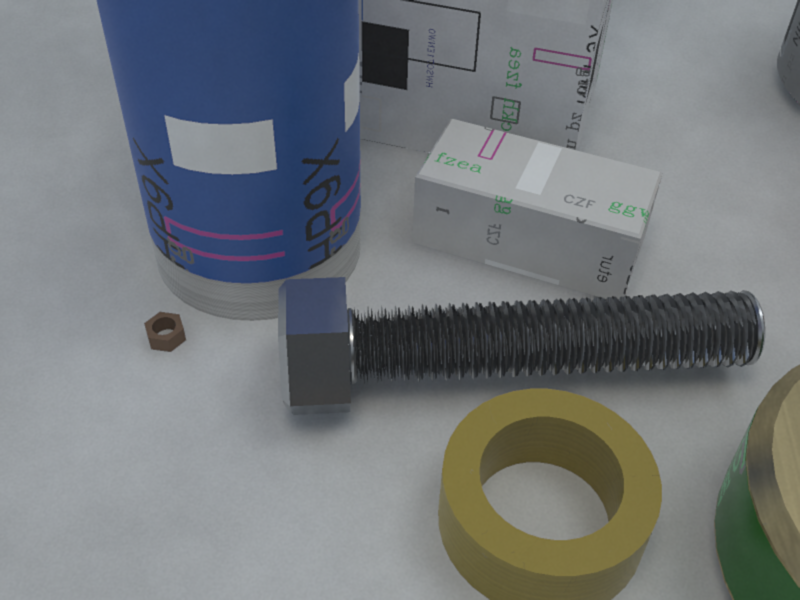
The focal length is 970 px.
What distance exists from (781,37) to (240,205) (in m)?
0.24

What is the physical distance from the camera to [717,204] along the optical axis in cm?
30.7

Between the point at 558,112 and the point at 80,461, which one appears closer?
the point at 80,461

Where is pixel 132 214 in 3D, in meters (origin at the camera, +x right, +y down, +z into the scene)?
(-0.082, -0.026, 0.298)

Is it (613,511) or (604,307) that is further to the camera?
(604,307)

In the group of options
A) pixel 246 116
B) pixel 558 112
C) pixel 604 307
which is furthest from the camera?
pixel 558 112

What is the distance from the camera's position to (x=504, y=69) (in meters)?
0.29

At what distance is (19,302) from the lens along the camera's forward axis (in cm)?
27.2

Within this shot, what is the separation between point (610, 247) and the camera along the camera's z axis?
0.26m

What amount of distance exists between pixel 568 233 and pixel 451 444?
77 millimetres

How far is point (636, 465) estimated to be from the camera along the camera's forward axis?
0.711ft

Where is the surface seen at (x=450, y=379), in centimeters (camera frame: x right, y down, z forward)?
(1.3, 2.1, 25.7)

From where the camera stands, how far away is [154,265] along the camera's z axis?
28.3 centimetres

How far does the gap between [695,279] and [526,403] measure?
8.6 cm

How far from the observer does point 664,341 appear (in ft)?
0.79

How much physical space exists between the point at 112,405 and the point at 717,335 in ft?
0.51

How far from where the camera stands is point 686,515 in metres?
0.23

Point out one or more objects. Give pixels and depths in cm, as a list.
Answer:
- nut (165, 324): 26.5 cm
- bolt (500, 338): 23.7 cm
